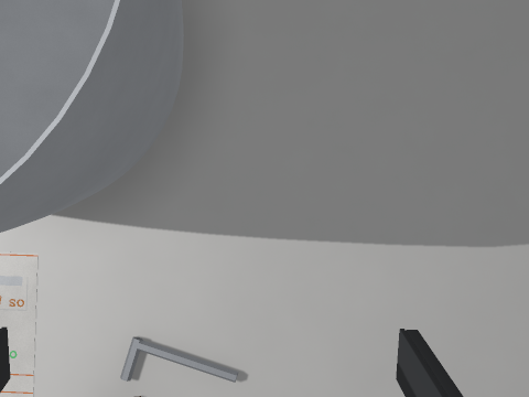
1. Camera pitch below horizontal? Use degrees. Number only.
88
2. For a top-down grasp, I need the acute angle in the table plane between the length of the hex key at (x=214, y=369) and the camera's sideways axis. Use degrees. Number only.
18
